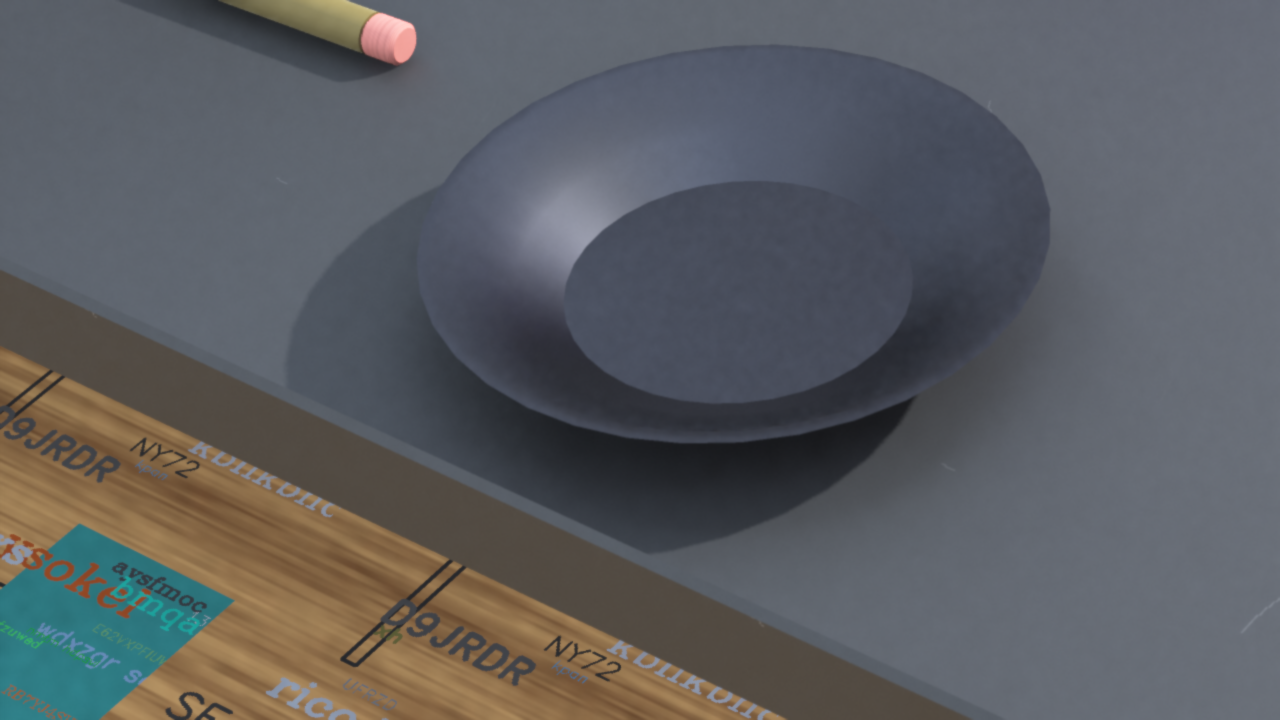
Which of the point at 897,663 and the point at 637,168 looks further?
the point at 637,168

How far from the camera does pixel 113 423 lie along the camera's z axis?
2.038 m

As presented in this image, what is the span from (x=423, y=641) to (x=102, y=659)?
135mm

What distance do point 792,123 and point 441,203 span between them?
0.281 feet

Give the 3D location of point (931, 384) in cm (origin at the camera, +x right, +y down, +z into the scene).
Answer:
(6.1, 0.5, 96.8)

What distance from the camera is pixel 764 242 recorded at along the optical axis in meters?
1.035

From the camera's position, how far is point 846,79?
1.056 metres

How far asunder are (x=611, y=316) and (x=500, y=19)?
12.5 centimetres

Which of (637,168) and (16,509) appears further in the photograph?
(16,509)

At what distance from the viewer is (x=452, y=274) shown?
1015 millimetres

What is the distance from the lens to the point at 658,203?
1049mm

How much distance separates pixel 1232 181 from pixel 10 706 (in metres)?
0.965

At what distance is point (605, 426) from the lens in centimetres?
96.7

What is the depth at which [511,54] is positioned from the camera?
110.6 cm

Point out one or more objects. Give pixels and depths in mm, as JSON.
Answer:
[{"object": "plate", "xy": [733, 243], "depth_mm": 1036}]

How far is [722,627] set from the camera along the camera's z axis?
959mm

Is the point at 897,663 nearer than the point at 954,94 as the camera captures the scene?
Yes

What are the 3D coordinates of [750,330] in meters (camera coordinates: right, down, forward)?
(0.024, -0.006, 1.012)
